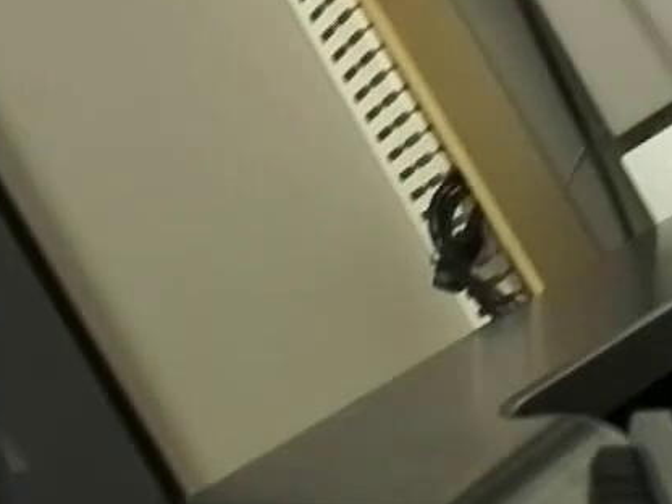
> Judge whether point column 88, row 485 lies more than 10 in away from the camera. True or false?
true
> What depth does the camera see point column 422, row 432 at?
around 13.0 in
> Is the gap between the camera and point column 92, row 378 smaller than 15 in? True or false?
false
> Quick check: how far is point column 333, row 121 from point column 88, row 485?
around 10.2 in
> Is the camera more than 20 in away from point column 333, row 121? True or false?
true
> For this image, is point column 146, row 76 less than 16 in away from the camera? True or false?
false
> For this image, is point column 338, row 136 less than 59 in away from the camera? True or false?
true
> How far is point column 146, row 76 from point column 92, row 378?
around 6.6 in
